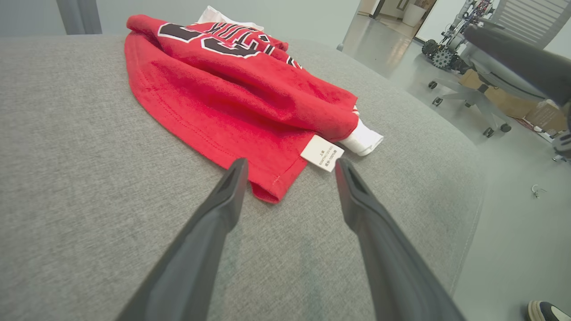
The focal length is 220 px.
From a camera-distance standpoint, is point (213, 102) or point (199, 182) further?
point (213, 102)

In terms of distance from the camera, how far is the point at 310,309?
112 mm

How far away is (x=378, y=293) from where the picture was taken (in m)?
0.065

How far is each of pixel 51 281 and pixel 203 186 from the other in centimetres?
8.7

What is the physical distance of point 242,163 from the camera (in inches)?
4.01

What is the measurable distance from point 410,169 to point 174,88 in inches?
9.53

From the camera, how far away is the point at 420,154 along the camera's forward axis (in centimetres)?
25.2

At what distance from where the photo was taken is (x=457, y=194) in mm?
223

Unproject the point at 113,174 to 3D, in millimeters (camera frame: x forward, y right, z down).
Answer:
(136, -109, 13)

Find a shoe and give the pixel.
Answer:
(548, 310)

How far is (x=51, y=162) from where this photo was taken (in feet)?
0.406

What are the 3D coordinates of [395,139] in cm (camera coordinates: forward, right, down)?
(25.9, 13.2, -1.7)

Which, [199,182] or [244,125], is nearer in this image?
[199,182]

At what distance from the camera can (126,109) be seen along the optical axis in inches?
6.96

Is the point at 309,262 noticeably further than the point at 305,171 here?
No

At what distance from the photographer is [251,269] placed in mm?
117

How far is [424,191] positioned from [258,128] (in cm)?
16.9

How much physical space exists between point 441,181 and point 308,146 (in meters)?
0.157
